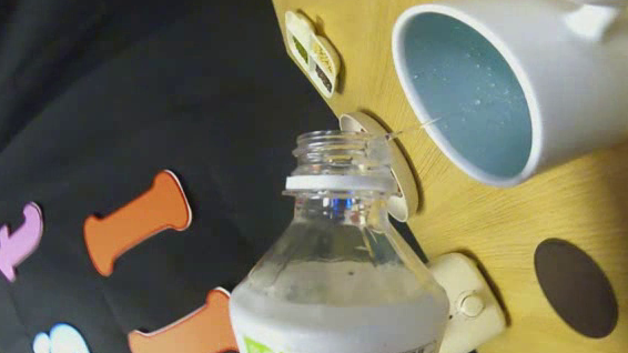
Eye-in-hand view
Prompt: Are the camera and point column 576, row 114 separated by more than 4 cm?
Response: Yep.

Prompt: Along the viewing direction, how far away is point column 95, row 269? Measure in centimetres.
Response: About 70 cm.

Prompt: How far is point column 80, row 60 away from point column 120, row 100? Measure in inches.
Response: About 14 in.

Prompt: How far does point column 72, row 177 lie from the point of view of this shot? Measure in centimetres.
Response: About 79 cm.

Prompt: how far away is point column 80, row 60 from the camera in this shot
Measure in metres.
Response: About 0.94 m.

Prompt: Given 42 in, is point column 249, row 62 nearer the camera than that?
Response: Yep.

